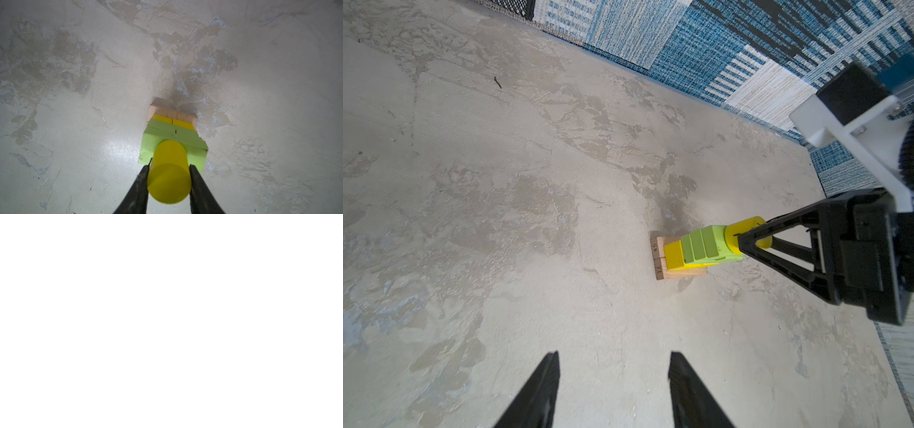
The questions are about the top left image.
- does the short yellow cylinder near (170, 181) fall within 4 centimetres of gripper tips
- Yes
